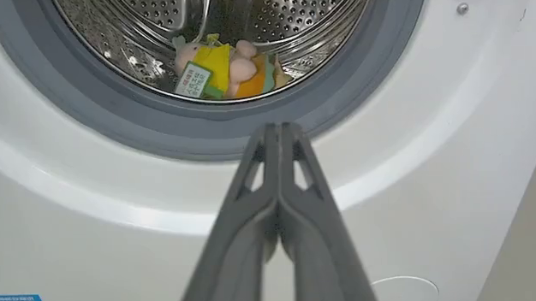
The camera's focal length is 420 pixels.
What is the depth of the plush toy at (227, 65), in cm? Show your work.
Real span ≈ 13.8 cm
Endpoints: (175, 68), (279, 63)
Span in the image = sqrt((279 - 175)^2 + (68 - 63)^2) = 104 px
Distance from the camera = focal length * real span / span in the image = 420 * 13.8 / 104 = 55.7 cm
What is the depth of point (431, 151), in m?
0.38
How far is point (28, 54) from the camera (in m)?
0.34
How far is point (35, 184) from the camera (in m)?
0.39
